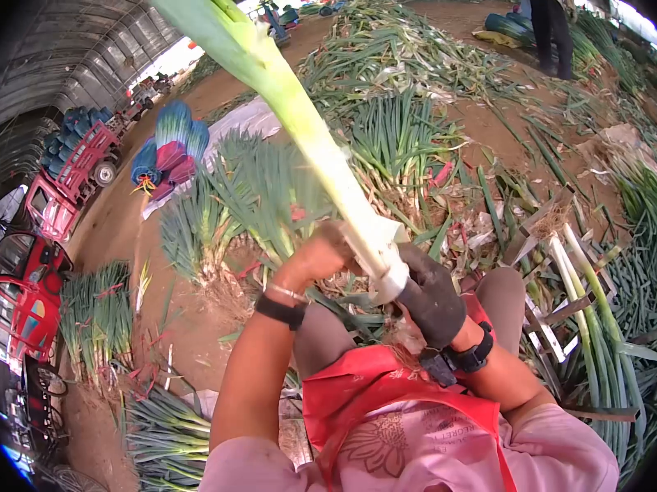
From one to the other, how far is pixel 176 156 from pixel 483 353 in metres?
2.136

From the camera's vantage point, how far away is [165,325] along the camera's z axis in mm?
1198

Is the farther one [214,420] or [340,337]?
[340,337]

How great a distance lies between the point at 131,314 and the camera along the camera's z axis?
4.394 ft

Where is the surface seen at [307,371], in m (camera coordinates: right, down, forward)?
(-0.043, 0.257, 0.469)

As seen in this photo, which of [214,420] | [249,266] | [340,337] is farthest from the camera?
[249,266]

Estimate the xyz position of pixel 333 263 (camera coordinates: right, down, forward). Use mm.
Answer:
(6, 22, 319)

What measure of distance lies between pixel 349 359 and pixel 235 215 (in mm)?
844

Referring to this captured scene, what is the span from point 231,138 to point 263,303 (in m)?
1.481

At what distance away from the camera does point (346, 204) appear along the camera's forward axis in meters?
0.234

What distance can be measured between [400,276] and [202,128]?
255.6cm

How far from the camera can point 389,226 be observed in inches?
9.62

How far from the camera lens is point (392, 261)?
256 millimetres

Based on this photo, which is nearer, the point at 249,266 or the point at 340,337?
the point at 340,337

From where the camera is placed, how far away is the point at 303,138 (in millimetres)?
201

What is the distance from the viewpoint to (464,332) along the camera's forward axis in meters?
0.256

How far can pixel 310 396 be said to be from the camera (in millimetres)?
395

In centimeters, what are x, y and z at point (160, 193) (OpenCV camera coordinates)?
(-147.4, -45.2, 182.8)

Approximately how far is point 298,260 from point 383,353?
22.5 cm

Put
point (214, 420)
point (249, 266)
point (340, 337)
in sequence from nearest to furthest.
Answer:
point (214, 420) → point (340, 337) → point (249, 266)

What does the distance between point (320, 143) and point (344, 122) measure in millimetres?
1439

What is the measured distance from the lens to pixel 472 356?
25.2cm
